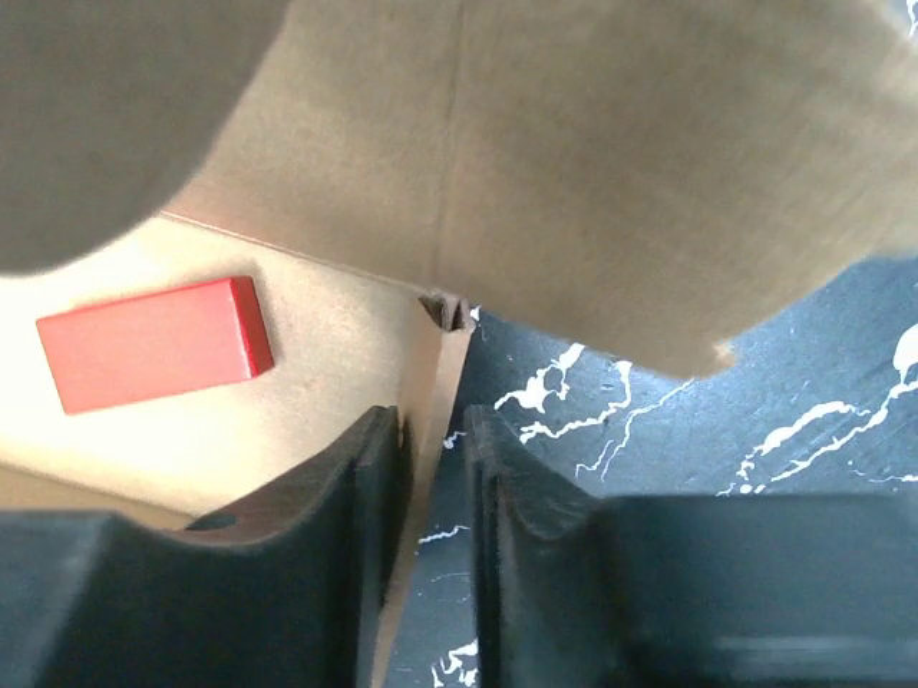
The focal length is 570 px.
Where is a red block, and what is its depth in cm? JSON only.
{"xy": [192, 337], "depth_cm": 15.0}
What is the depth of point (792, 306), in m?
0.154
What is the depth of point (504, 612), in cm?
7.6
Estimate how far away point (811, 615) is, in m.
0.030
